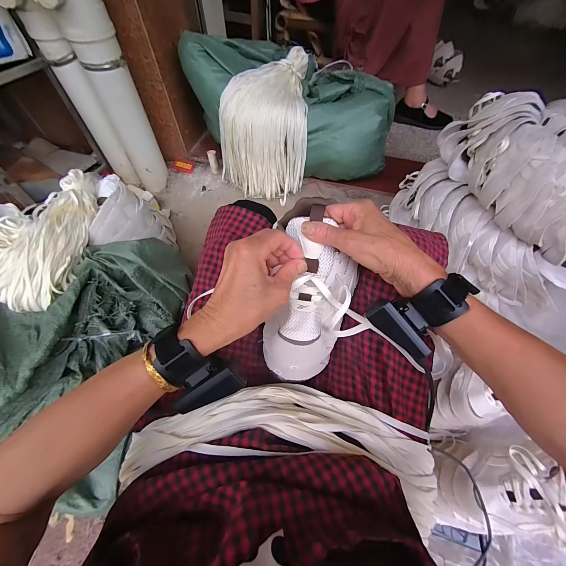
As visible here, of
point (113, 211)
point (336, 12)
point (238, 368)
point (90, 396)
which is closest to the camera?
point (90, 396)

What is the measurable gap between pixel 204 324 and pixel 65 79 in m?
0.977

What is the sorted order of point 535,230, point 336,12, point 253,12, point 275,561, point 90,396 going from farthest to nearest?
point 253,12 → point 336,12 → point 535,230 → point 90,396 → point 275,561

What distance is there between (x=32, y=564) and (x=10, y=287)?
1.909 feet

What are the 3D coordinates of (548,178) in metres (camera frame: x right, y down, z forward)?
(0.504, -0.198, 0.486)

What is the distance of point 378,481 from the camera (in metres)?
0.230

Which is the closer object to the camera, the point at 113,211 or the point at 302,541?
the point at 302,541

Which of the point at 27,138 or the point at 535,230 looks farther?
the point at 27,138

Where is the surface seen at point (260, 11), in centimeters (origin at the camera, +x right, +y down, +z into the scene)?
(-8.9, -108.8, 102.7)

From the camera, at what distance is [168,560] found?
0.165m

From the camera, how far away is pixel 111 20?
0.662 metres

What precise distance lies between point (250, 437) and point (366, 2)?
1.285 meters

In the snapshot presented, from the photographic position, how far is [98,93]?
2.416 ft

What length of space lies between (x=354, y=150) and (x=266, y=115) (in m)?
0.280

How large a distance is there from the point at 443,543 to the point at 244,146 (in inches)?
43.14

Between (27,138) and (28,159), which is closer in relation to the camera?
(28,159)

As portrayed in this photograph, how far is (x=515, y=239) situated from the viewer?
1.810 ft

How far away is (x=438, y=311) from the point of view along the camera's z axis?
233 mm

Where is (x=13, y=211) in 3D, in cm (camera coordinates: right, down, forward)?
(-61.4, -16.3, 58.3)

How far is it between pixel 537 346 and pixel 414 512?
20.7 centimetres

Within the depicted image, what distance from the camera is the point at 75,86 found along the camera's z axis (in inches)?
29.75

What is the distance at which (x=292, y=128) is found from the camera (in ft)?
2.410

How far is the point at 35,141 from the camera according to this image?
1031 millimetres
